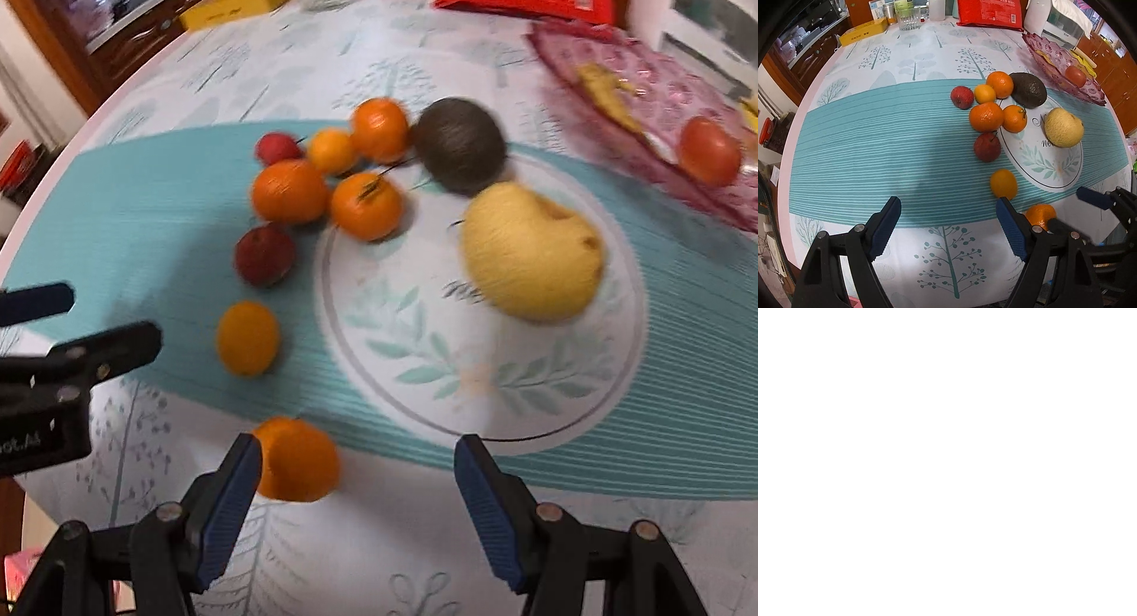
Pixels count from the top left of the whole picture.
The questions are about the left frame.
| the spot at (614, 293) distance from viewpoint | 18cm |
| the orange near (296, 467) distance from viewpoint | 13cm |
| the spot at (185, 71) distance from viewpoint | 36cm |
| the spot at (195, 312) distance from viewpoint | 20cm |
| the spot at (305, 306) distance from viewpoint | 19cm |
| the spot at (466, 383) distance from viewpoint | 17cm |
